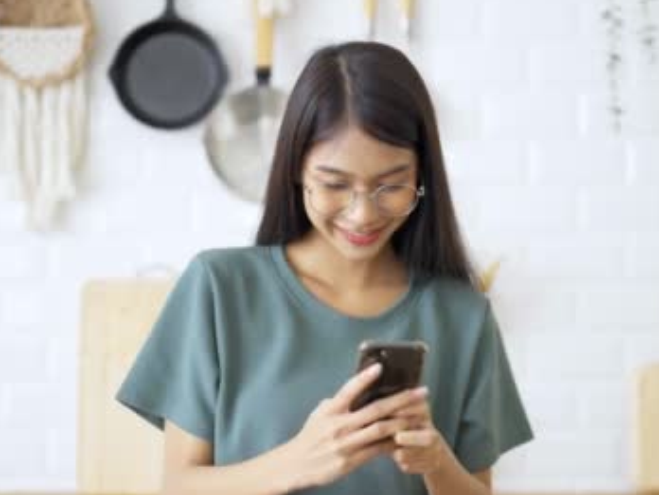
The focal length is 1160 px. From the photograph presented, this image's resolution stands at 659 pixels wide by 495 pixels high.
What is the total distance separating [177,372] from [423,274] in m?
0.31

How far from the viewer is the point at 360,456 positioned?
1.11 m

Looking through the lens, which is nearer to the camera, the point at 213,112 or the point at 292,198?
the point at 292,198

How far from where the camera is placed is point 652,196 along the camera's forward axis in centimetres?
194

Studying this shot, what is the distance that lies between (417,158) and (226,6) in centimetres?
82

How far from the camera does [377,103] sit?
46.7 inches

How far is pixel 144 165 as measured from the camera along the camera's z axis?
1948mm

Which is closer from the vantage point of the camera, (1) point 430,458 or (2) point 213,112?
(1) point 430,458

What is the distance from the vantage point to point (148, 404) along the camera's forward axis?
1.27 m

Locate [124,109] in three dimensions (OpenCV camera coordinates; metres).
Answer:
(-0.34, -0.23, 1.94)

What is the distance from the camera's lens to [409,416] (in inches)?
43.1

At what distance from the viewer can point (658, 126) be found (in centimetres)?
194

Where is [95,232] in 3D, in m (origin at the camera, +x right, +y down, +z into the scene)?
(-0.39, -0.03, 1.95)

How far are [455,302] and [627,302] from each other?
0.70m

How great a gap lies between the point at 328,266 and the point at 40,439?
84cm

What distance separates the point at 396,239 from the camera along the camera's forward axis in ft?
4.48

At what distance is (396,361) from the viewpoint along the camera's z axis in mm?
1056

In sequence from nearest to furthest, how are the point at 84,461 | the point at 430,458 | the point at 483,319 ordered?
the point at 430,458
the point at 483,319
the point at 84,461

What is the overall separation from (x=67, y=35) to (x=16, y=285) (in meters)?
0.42

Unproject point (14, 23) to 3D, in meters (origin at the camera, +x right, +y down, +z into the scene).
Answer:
(-0.52, -0.37, 1.93)

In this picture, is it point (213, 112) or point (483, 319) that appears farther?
point (213, 112)

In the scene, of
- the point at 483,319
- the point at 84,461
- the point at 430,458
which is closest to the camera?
the point at 430,458

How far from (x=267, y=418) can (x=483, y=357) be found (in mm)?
262
